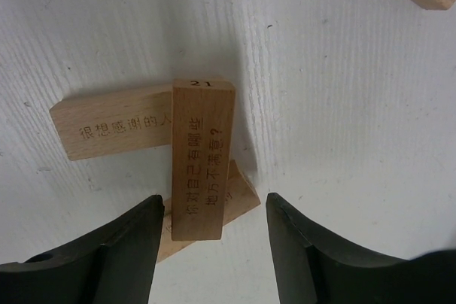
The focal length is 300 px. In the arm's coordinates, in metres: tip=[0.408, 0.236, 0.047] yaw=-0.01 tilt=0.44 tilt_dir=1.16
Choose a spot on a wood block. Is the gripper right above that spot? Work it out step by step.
Wood block: pixel (202, 103)
Going straight down, the gripper lands at: (214, 200)
Error right in the image ≈ -0.005 m
Error up in the image ≈ 0.054 m
Image right, in the arm's axes = (cos(yaw), sin(yaw)) = (cos(-0.01), sin(-0.01)) = (1.000, -0.010)
Image up, in the arm's axes = (-sin(yaw), cos(yaw)) = (0.010, 1.000)
Move = error right × image right + error up × image up = -0.005 × (1.000, -0.010) + 0.054 × (0.010, 1.000) = (-0.004, 0.054) m
Goal = tip + move = (0.408, 0.236) + (-0.004, 0.054) = (0.404, 0.290) m
Length of the move = √((-0.004)² + 0.054²) = 0.054 m
Lined up (within 0.02 m)? 0.054 ≥ 0.02, so no
